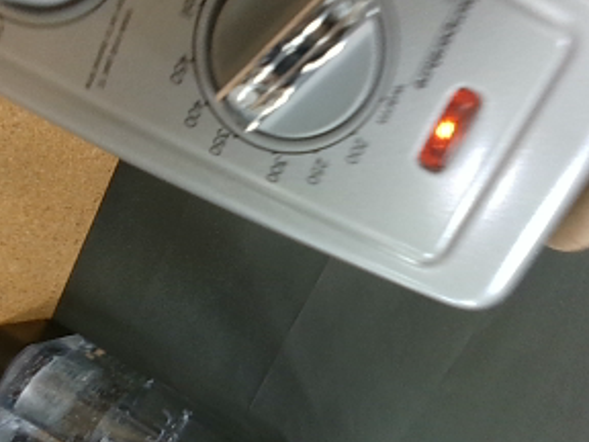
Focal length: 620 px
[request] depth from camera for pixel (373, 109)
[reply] 13.9 centimetres
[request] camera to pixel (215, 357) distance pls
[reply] 55.4 centimetres
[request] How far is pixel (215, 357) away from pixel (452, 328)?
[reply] 20.7 centimetres
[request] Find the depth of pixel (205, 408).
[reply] 56.9 centimetres
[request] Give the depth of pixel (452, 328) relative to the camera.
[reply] 48.6 centimetres
